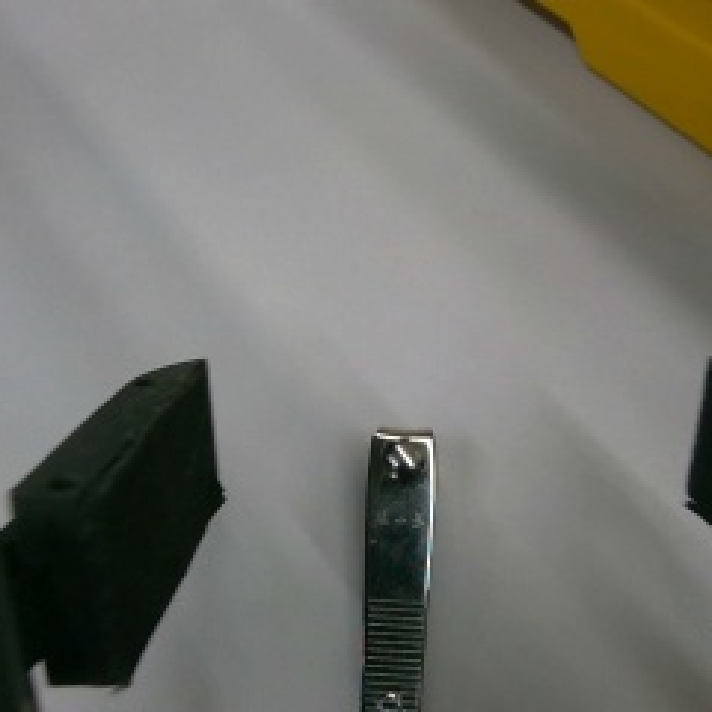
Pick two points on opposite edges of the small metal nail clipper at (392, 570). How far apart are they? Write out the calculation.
True span ≈ 1.0 cm
Endpoints: (365, 570), (427, 571)
Apparent span = √((427 - 365)² + (571 - 570)²) = 62 px
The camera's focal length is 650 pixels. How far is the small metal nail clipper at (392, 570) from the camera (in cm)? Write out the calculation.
Depth = focal length × true span / apparent span = 650 × 1.0 / 62 = 10.5 cm
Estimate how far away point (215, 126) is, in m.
0.168
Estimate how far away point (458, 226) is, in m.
0.151
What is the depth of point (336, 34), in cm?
18.6
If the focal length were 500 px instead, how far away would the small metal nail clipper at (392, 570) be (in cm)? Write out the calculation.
Depth = focal length × true span / apparent span = 500 × 1.0 / 62 = 8.1 cm
